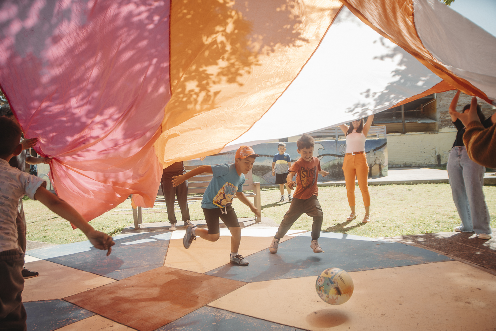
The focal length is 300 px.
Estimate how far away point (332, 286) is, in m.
2.277
